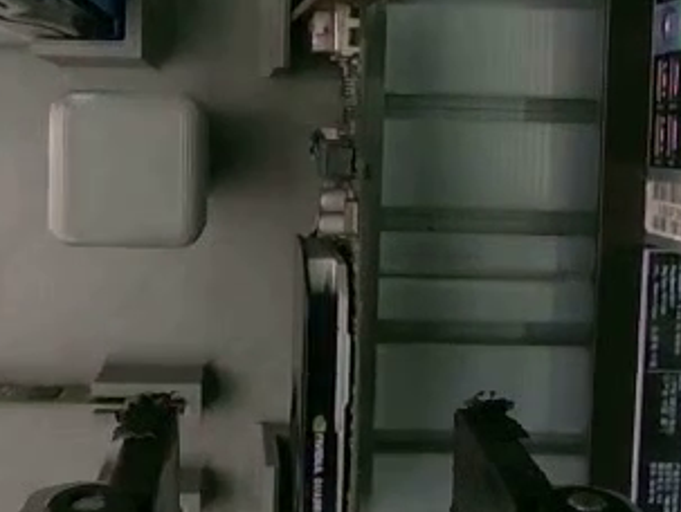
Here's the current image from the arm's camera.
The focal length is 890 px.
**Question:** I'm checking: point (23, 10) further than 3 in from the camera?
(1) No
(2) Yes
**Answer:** 2

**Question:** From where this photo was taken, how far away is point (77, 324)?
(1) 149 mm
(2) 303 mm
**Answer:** 2

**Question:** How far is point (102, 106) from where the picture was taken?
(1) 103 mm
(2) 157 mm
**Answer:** 2

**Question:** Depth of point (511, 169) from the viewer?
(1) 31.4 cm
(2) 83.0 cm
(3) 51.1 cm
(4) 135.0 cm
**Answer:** 1

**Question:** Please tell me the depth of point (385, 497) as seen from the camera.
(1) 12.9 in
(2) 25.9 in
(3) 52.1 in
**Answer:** 1

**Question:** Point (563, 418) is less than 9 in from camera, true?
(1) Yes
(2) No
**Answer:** 2

